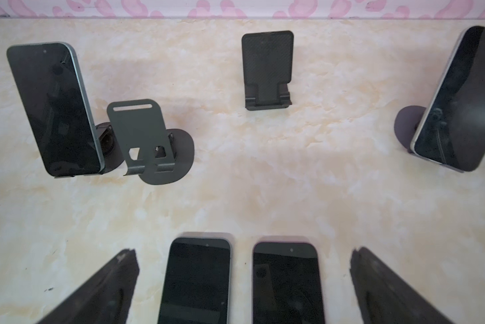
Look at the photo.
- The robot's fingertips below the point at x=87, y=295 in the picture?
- No.
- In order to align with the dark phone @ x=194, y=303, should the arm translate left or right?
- Measured against the claw, the dark phone @ x=194, y=303 lies left.
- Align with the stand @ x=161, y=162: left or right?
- To line up with the stand @ x=161, y=162, the gripper must shift left.
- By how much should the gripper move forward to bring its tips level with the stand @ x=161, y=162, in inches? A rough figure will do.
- Measured along the approach axis, the fingertips are short of the stand @ x=161, y=162 by 6 inches.
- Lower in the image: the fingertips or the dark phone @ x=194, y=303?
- In the image, the dark phone @ x=194, y=303 appears lower than the fingertips.
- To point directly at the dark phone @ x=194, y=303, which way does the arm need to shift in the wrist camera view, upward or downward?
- Aiming the end effector at the dark phone @ x=194, y=303 requires, in the camera image, a move down.
